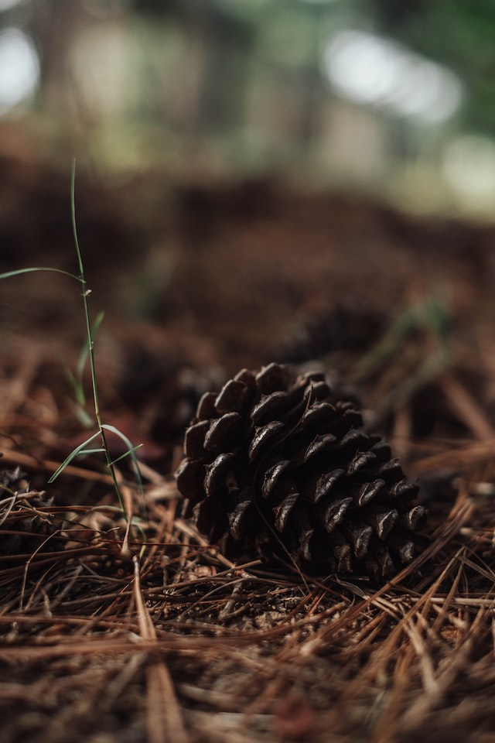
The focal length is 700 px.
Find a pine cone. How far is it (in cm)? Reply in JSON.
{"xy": [297, 477], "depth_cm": 22.9}
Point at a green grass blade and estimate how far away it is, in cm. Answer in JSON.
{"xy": [128, 452], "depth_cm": 21.8}
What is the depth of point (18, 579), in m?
0.212
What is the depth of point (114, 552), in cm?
22.3
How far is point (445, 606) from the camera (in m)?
0.207
